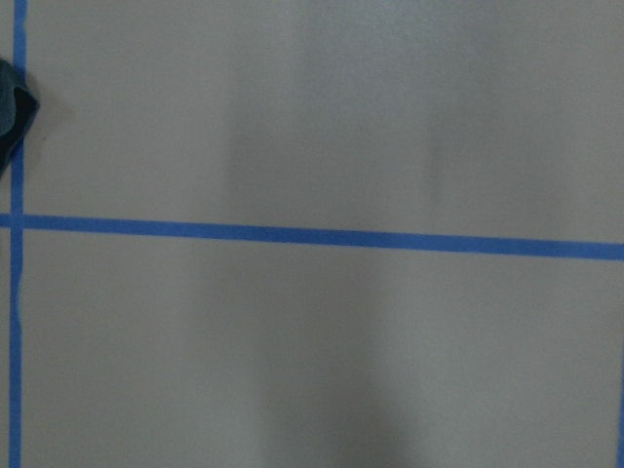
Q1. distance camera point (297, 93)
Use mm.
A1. 286 mm

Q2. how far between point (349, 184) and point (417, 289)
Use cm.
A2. 7.8 cm

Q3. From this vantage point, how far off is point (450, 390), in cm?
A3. 28.2 cm

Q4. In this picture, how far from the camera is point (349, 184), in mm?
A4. 284 mm

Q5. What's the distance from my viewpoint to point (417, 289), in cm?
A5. 28.2 cm

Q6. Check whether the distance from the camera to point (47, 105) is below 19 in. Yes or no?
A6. yes

